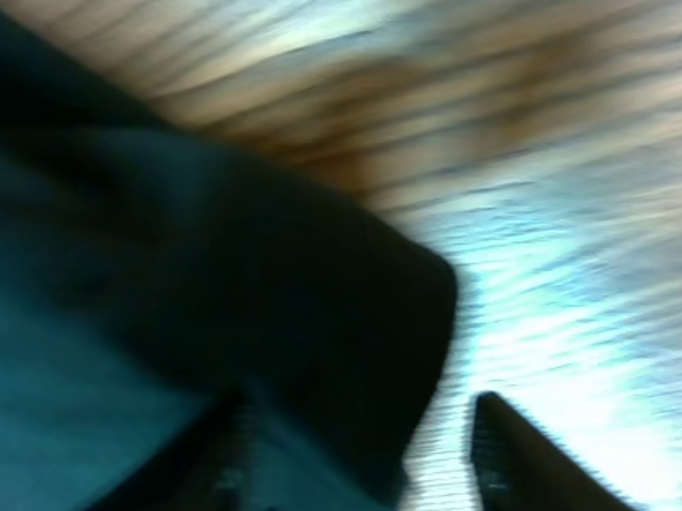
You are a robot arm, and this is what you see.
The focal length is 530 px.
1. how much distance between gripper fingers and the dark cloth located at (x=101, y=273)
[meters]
approximately 0.082 meters
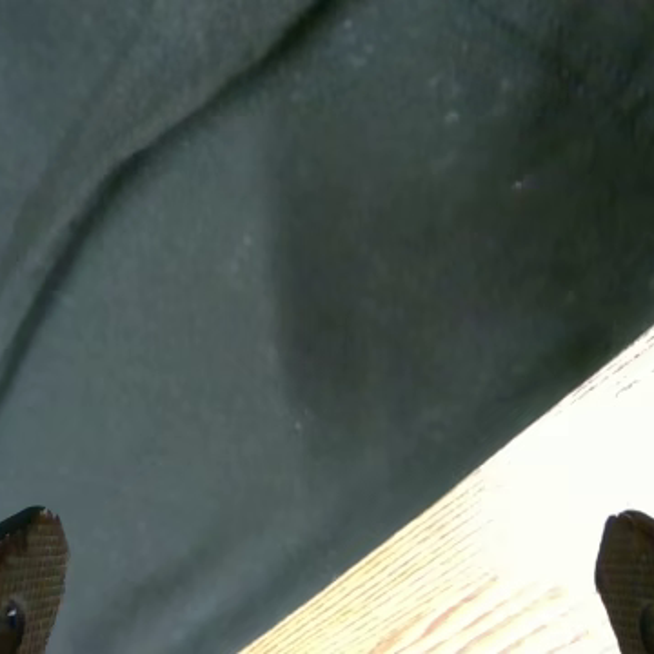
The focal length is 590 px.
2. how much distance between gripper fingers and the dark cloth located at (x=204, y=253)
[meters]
approximately 0.101 meters
